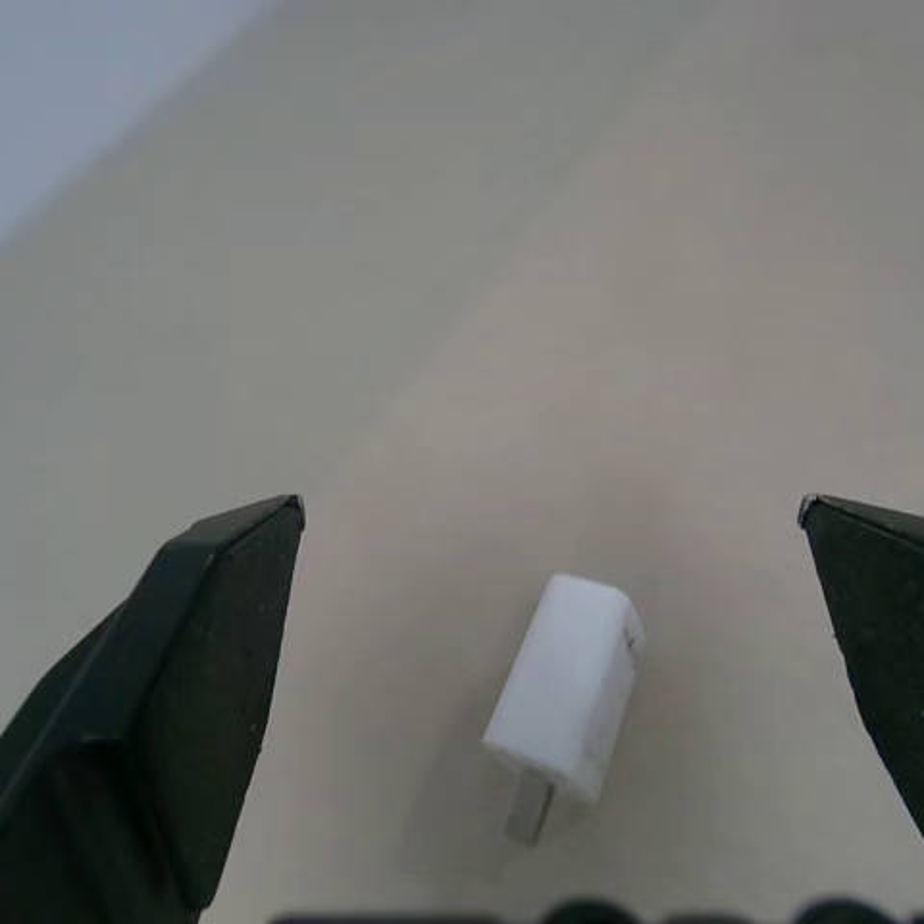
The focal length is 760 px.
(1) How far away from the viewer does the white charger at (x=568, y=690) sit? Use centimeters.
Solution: 17.3 cm
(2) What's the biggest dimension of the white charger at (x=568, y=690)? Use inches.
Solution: 2.7 in
